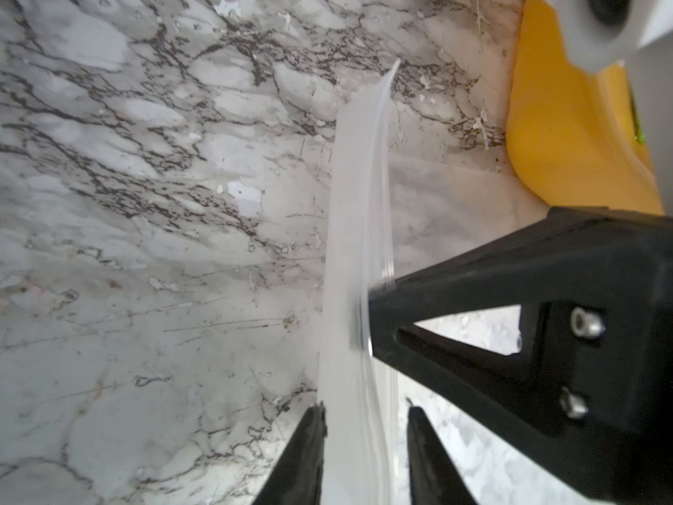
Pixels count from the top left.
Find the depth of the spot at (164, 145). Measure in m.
0.128 m or so.
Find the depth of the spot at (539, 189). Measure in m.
0.199 m or so.
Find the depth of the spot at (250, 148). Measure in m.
0.141 m or so.
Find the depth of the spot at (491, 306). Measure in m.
0.069 m or so.
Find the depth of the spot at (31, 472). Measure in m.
0.103 m or so.
